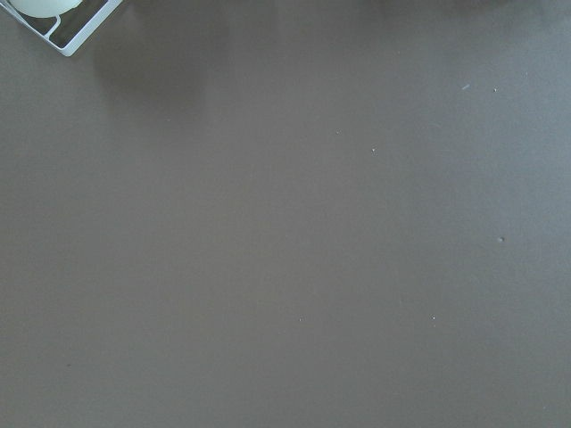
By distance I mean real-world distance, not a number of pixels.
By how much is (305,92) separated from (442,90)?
14.8 cm

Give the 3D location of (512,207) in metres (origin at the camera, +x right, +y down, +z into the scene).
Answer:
(0.234, -0.009, 0.428)

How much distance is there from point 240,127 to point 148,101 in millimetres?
98

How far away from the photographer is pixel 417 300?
16.11 inches

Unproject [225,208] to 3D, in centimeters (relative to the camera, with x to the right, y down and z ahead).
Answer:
(-6.0, -0.8, 41.4)

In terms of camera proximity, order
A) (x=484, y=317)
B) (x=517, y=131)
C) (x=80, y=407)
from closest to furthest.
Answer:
(x=80, y=407)
(x=484, y=317)
(x=517, y=131)

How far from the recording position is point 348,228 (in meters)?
0.417

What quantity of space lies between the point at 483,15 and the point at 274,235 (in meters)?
0.339

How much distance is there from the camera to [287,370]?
0.393 metres

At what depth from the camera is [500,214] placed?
0.427 metres

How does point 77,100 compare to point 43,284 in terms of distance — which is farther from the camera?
point 77,100

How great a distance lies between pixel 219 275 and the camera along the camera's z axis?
1.325 feet

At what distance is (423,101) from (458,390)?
295 millimetres

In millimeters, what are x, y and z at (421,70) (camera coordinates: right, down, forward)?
(146, -157, 447)

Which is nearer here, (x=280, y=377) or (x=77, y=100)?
(x=280, y=377)

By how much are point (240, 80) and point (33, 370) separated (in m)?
0.345

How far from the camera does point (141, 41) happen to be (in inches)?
17.17

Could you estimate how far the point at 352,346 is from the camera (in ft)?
1.311

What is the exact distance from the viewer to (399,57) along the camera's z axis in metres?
0.448

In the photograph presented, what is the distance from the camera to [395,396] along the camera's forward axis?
1.295 ft

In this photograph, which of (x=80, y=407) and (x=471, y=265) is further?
(x=471, y=265)

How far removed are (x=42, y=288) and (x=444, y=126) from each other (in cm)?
43.4

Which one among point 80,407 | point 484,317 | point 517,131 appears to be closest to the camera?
point 80,407
